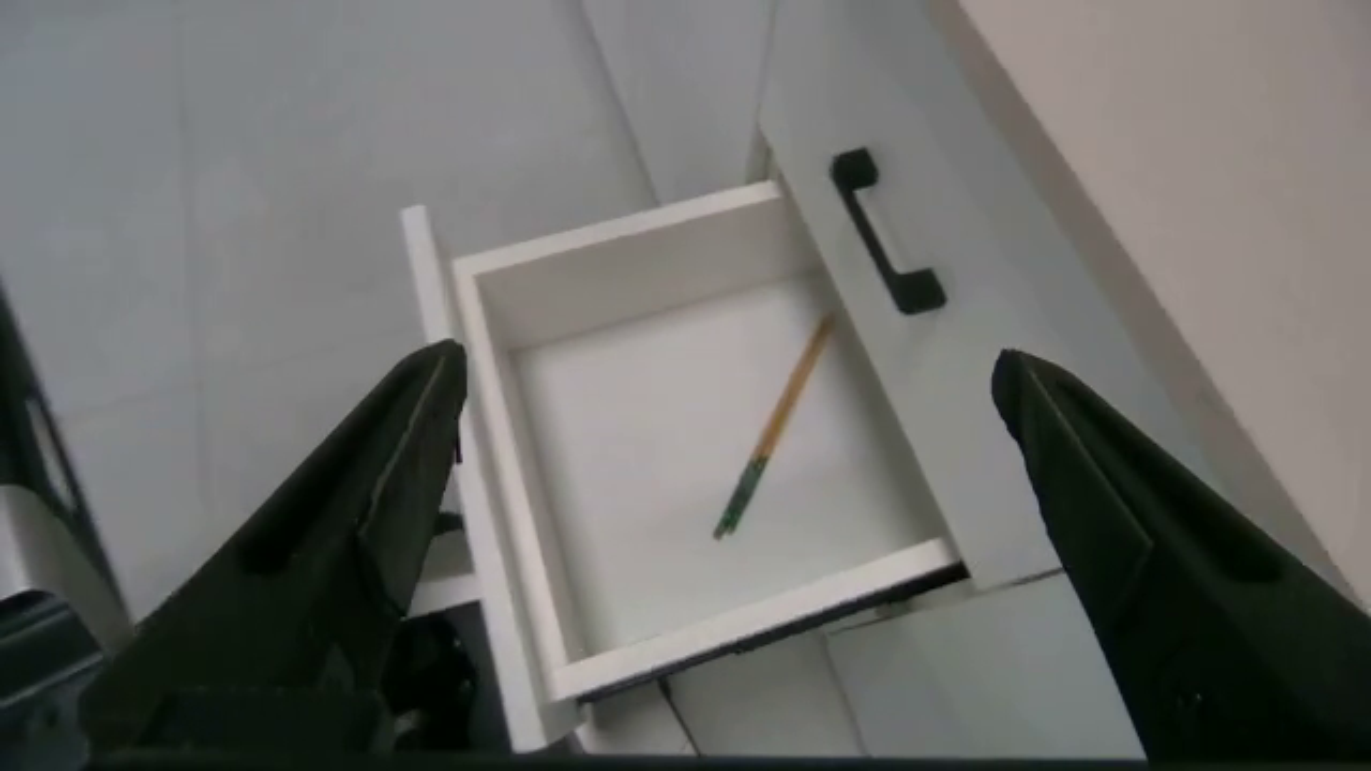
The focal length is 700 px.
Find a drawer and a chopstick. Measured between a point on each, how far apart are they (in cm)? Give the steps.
Drawer: pixel (630, 322), depth ≈ 66.0 cm
Chopstick: pixel (767, 440), depth ≈ 64.5 cm
Offset across the image ≈ 16.8 cm
Depth offset = 66.0 - 64.5 = 1.5 cm
Total distance = √(offset across the image² + depth offset²) = √(16.8² + 1.5²) = 16.9 cm
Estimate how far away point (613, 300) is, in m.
0.625
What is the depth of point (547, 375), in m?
0.659
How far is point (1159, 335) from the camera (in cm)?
22.7
